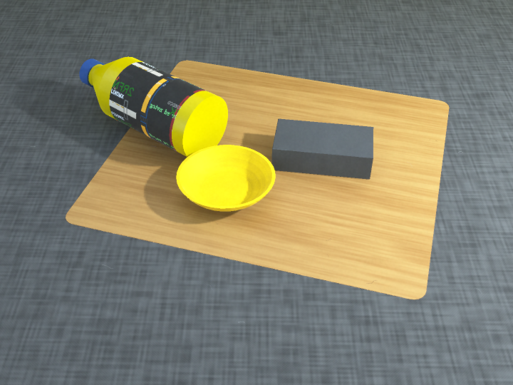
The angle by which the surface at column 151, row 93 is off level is 33 degrees.
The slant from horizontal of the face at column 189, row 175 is 47 degrees.
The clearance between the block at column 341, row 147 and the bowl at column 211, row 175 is 1 cm.
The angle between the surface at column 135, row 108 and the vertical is 21 degrees.
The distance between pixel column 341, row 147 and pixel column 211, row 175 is 13 cm.
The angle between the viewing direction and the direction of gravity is 49 degrees.
